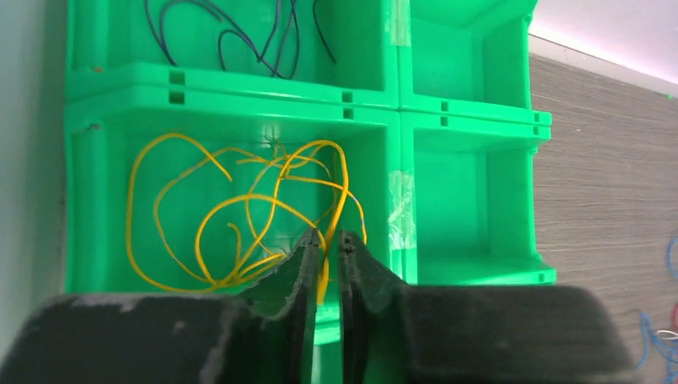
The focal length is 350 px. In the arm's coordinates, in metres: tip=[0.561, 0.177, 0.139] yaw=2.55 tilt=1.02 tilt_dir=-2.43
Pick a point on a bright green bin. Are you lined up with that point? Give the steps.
Bright green bin: at (116, 120)
Going straight down, the gripper lands at: (273, 230)
Gap right in the picture ≈ -0.094 m
Gap up in the picture ≈ 0.057 m
Picture right, in the arm's axes = (cos(yaw), sin(yaw)) = (cos(2.55), sin(2.55)) = (-0.830, 0.558)
Picture up, in the arm's axes = (-sin(yaw), cos(yaw)) = (-0.558, -0.830)
Move = gap right × picture right + gap up × picture up = -0.094 × (-0.830, 0.558) + 0.057 × (-0.558, -0.830) = (0.046, -0.100) m
Goal = tip + move = (0.561, 0.177) + (0.046, -0.100) = (0.607, 0.077) m
Distance to move = √(0.046² + (-0.100)²) = 0.110 m
Lined up (within 0.02 m)? 0.110 ≥ 0.02, so no
